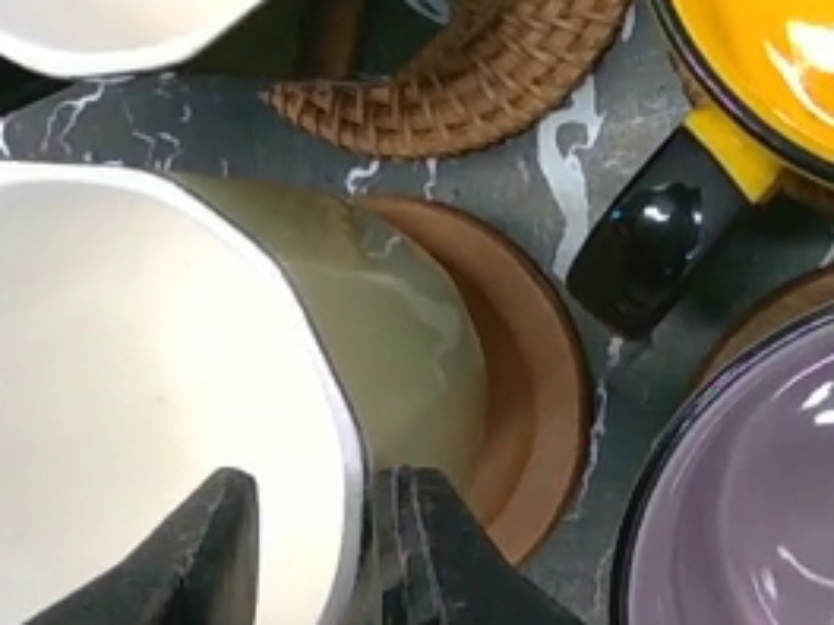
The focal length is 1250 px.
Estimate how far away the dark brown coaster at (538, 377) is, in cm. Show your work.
Real size: about 6.8 cm
Opposite edges: (448, 207), (558, 519)
Size in the image = sqrt((558 - 448)^2 + (519 - 207)^2) = 331 px
Distance from the camera = focal length * real size / size in the image = 1250 * 6.8 / 331 = 25.7 cm
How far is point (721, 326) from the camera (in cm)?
24.9
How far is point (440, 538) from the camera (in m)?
0.11
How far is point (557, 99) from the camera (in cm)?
25.0
